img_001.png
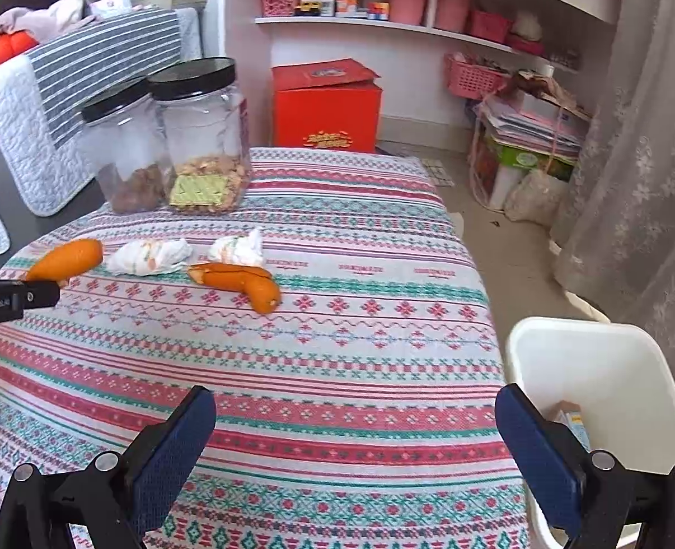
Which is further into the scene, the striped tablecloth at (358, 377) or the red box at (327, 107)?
The red box
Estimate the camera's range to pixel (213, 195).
Roughly 36.1 cm
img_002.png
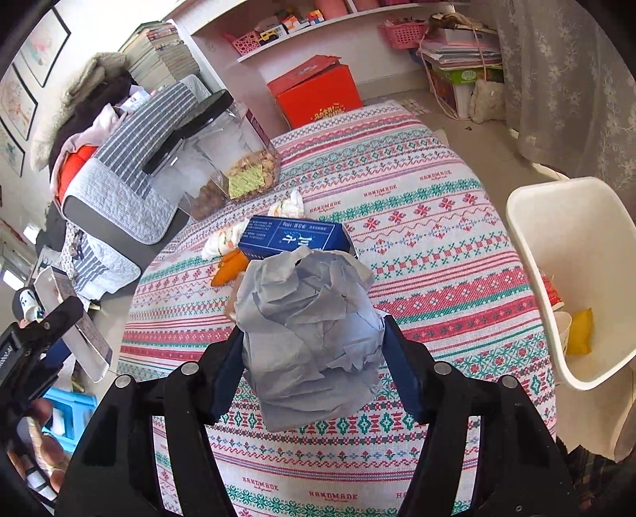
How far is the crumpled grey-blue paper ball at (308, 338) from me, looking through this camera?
Roughly 9.2 cm
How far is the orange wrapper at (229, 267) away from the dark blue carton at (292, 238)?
Roughly 11.6 cm
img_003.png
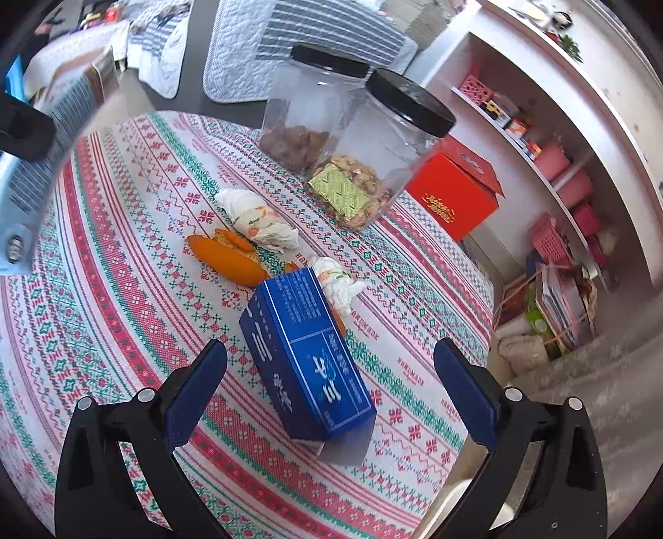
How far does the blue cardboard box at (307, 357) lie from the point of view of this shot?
Roughly 14.2 cm
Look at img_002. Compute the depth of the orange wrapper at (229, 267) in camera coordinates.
Roughly 28.3 cm
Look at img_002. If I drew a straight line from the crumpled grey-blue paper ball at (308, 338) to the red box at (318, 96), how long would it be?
Roughly 77.8 cm
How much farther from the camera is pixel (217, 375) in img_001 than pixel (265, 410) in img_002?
14.5 cm
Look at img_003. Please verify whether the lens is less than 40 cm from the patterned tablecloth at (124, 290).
Yes
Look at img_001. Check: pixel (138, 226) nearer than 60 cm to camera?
Yes
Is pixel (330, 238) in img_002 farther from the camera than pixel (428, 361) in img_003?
No
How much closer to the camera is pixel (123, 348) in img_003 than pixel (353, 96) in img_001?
59.5 cm
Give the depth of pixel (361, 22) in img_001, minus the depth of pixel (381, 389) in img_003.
54.3 cm
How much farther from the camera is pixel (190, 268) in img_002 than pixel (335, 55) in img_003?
16.0 cm
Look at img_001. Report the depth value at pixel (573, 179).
Roughly 65.4 cm
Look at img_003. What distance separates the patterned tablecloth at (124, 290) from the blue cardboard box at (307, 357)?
Roughly 15.5 cm
